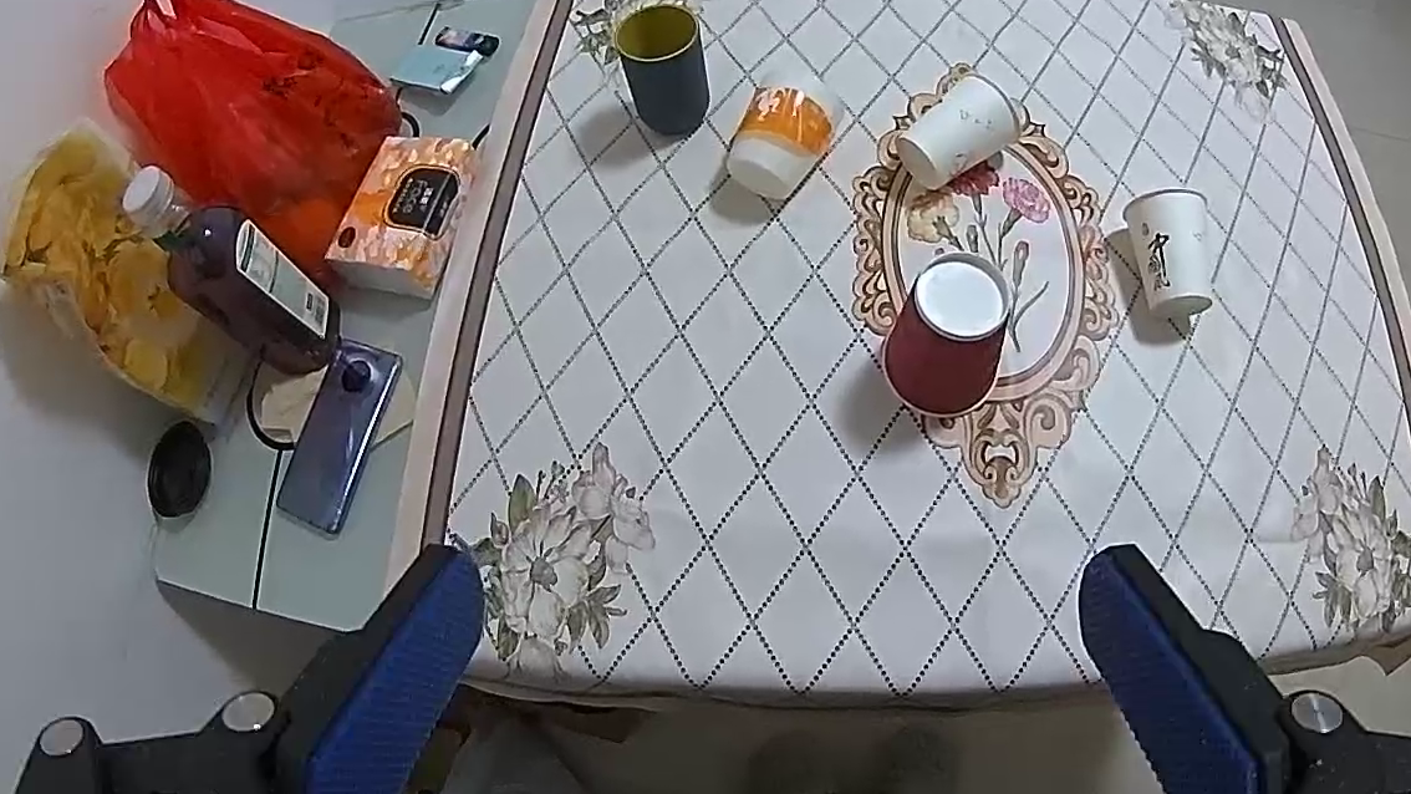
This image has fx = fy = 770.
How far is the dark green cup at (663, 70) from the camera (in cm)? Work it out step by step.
Physical size: about 6.4 cm
Endpoints: (625, 77), (704, 64)
Apparent size = sqrt((704 - 625)^2 + (77 - 64)^2) = 80 px
Distance from the camera = focal length * physical size / apparent size = 770 * 6.4 / 80 = 61.6 cm
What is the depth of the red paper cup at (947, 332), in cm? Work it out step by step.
Physical size: about 7.1 cm
Endpoints: (901, 310), (1000, 358)
Apparent size = sqrt((1000 - 901)^2 + (358 - 310)^2) = 110 px
Distance from the camera = focal length * physical size / apparent size = 770 * 7.1 / 110 = 49.7 cm
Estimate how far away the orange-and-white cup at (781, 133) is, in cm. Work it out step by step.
Physical size: about 7.0 cm
Endpoints: (744, 111), (821, 157)
Apparent size = sqrt((821 - 744)^2 + (157 - 111)^2) = 90 px
Distance from the camera = focal length * physical size / apparent size = 770 * 7.0 / 90 = 59.9 cm
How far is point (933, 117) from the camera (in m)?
0.581
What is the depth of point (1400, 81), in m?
1.619
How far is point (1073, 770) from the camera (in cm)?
100.1
